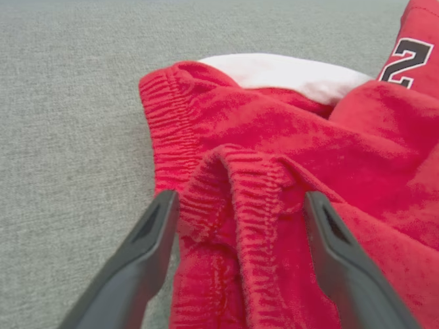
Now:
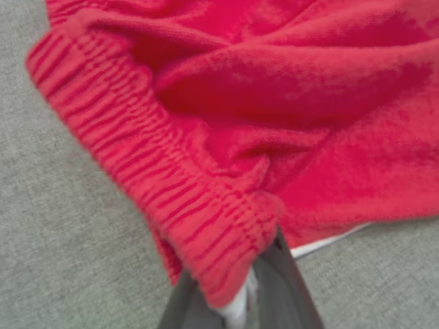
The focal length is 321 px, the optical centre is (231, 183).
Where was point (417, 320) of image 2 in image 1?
out of view
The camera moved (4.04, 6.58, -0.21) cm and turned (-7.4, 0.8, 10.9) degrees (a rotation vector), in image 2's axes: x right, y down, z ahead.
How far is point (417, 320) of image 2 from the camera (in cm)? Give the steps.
Same point in image 1: out of view, so can't triangulate
Depth: about 10.2 cm
